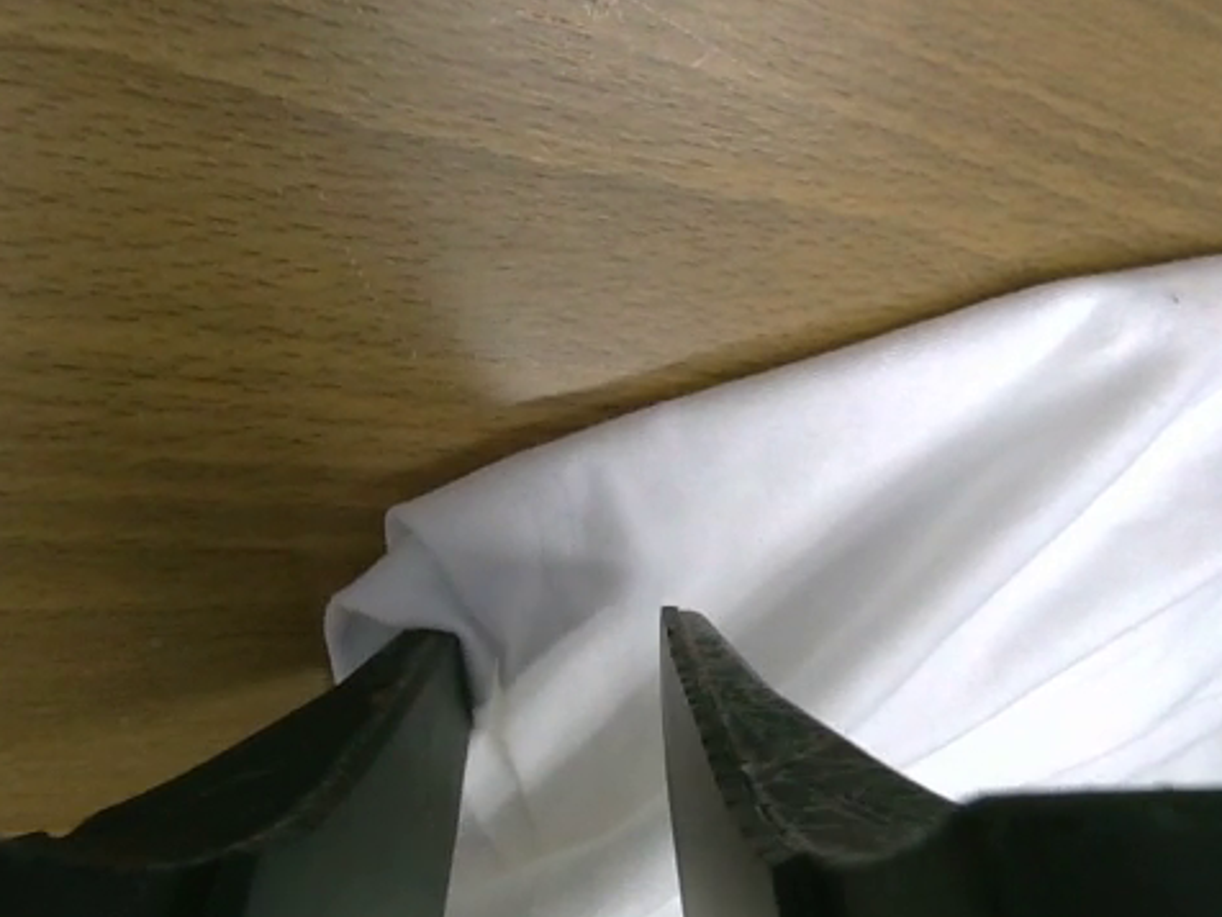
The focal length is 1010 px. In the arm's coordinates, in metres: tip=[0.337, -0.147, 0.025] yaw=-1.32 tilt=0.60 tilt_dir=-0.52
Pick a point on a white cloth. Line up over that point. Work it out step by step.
White cloth: at (1010, 481)
Where the gripper would land: (545, 601)
Offset right in the image ~ 0.090 m
Offset up in the image ~ 0.004 m
Image right, in the arm's axes = (cos(yaw), sin(yaw)) = (cos(-1.32), sin(-1.32)) = (0.248, -0.969)
Image up, in the arm's axes = (-sin(yaw), cos(yaw)) = (0.969, 0.248)
Move = offset right * image right + offset up * image up = 0.090 * (0.248, -0.969) + 0.004 * (0.969, 0.248) = (0.026, -0.086) m
Target = tip + move = (0.337, -0.147) + (0.026, -0.086) = (0.363, -0.233) m
Distance to move = sqrt(0.026**2 + (-0.086)**2) = 0.090 m
Lined up before the move (within 0.02 m)? 0.090 >= 0.02, so no
